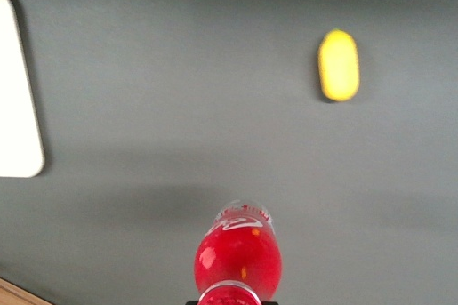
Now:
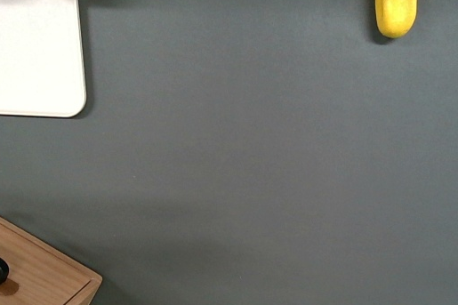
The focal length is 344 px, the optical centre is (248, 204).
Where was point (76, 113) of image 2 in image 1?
[37, 173]
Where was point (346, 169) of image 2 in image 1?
[300, 220]
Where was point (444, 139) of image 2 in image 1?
[394, 191]
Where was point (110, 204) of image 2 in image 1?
[77, 253]
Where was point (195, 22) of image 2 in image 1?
[144, 86]
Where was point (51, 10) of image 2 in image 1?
[1, 76]
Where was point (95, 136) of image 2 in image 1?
[57, 193]
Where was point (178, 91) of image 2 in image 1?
[132, 150]
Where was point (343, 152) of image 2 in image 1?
[297, 205]
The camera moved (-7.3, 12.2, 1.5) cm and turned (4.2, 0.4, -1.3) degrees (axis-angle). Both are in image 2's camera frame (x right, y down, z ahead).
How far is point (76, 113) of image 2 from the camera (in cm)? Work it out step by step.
Same point in image 1: (37, 173)
Lens distortion: small
Without the rotation = (37, 173) rotated by (-4.2, -0.4, 1.3) degrees = (35, 193)
Disparity in y = 193 - 113 = 80 px
Pixels from centre = 193 - 204 = -11 px
Depth = (focal length * move down - pixels from centre * move ahead) / disparity = (344 * 12.2 - (-11) * 1.5) / 80 = (4196.8 - (-16.5)) / 80 = 4213.3 / 80 = 52.7 cm
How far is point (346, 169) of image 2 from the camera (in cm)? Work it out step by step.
Same point in image 1: (300, 220)
Lens distortion: small
Without the rotation = (300, 220) rotated by (-4.2, -0.4, 1.3) degrees = (297, 247)
Disparity in y = 247 - 169 = 78 px
Pixels from centre = 247 - 204 = 43 px
Depth = (focal length * move down - pixels from centre * move ahead) / disparity = (344 * 12.2 - 43 * 1.5) / 78 = (4196.8 - 64.5) / 78 = 4132.3 / 78 = 53.0 cm
